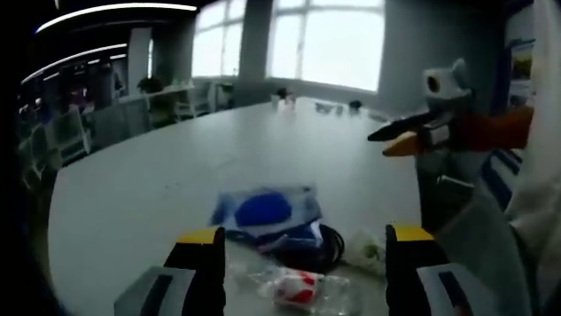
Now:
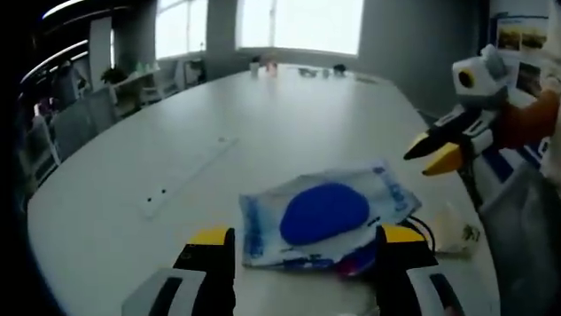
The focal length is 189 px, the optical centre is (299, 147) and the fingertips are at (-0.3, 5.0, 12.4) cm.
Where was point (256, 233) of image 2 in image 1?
[221, 214]
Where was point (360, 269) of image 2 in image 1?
[269, 247]
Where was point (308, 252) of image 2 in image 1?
[244, 229]
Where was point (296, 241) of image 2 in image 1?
[241, 223]
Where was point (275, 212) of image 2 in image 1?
[236, 205]
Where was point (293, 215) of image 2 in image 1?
[245, 208]
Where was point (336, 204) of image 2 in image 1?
[271, 206]
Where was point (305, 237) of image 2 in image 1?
[247, 222]
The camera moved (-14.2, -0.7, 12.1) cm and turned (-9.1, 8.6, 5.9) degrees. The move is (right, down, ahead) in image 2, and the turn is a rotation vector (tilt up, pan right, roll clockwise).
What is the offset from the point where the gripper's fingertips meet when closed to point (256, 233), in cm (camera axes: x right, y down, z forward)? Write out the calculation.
Match in image 1: (221, 214)
Lens distortion: too large to triangulate
Estimated depth ≈ 21.0 cm
Right of the camera ≈ -5.2 cm
Down from the camera ≈ 10.5 cm
Offset = (right, down, depth) - fingertips = (-5.2, 10.5, 21.0) - (-0.3, 5.0, 12.4) = (-4.9, 5.5, 8.6) cm
Between the fingers? no
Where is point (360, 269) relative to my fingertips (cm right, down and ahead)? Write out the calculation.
Match in image 1: (269, 247)
Lens distortion: too large to triangulate
Estimated depth ≈ 16.3 cm
Right of the camera ≈ 6.4 cm
Down from the camera ≈ 12.9 cm
Offset = (right, down, depth) - fingertips = (6.4, 12.9, 16.3) - (-0.3, 5.0, 12.4) = (6.7, 7.9, 3.9) cm
Between the fingers? no
